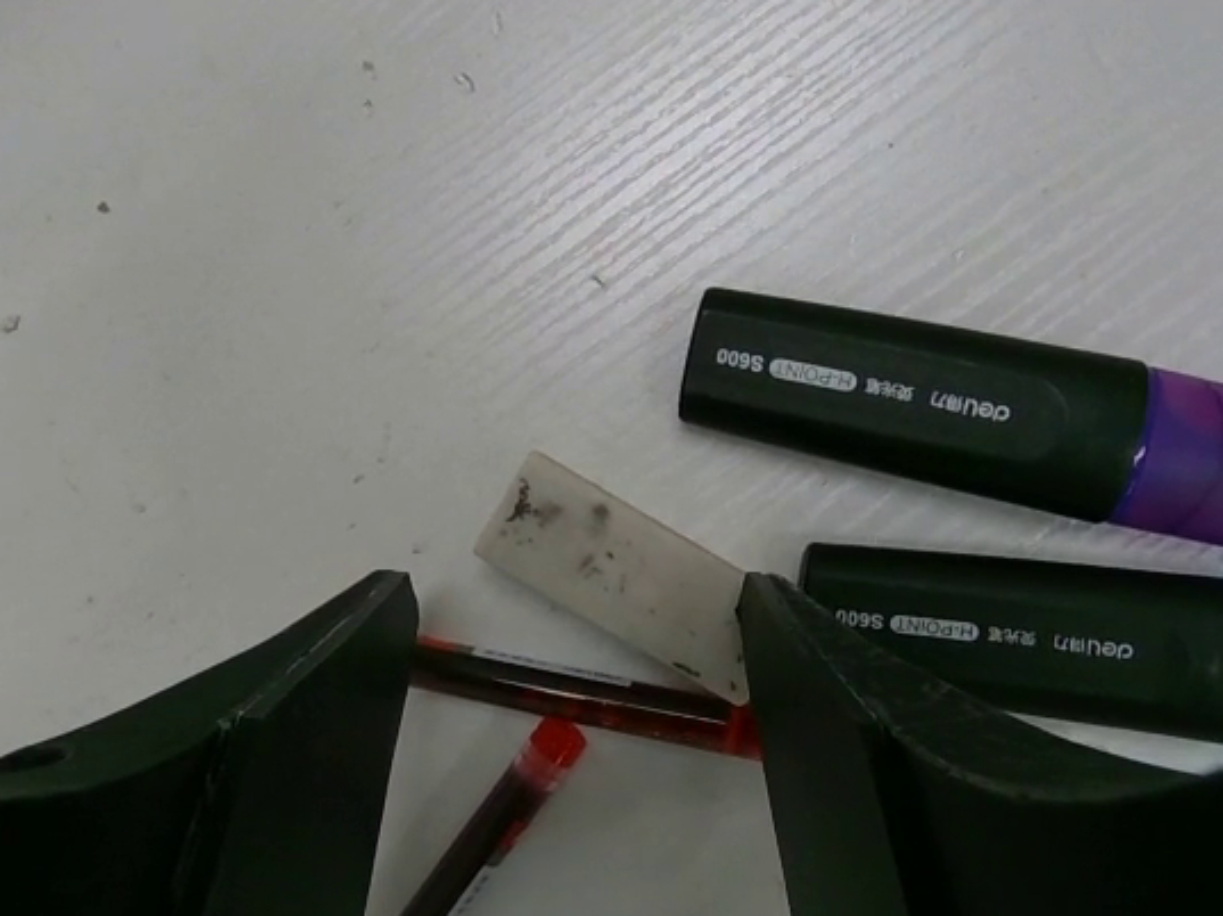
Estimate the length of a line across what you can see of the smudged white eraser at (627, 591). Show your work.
True size: about 2.1 cm
Endpoints: (604, 632), (664, 527)
Size in pixels = sqrt((664 - 604)^2 + (632 - 527)^2) = 121 px
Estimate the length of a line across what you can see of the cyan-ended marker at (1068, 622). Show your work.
True size: about 2.5 cm
Endpoints: (1059, 716), (1074, 566)
Size in pixels = sqrt((1074 - 1059)^2 + (716 - 566)^2) = 151 px
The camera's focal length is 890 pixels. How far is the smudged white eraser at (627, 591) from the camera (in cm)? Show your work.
Depth = focal length * true size / size in pixels = 890 * 2.1 / 121 = 15.4 cm
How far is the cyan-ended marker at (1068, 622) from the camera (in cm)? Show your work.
Depth = focal length * true size / size in pixels = 890 * 2.5 / 151 = 14.7 cm
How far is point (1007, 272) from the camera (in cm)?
15.5
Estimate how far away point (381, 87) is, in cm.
16.5
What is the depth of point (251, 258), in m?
0.17
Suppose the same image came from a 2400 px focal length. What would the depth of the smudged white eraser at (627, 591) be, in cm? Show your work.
Depth = focal length * true size / size in pixels = 2400 * 2.1 / 121 = 41.7 cm
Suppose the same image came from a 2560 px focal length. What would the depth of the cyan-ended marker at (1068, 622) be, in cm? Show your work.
Depth = focal length * true size / size in pixels = 2560 * 2.5 / 151 = 42.4 cm
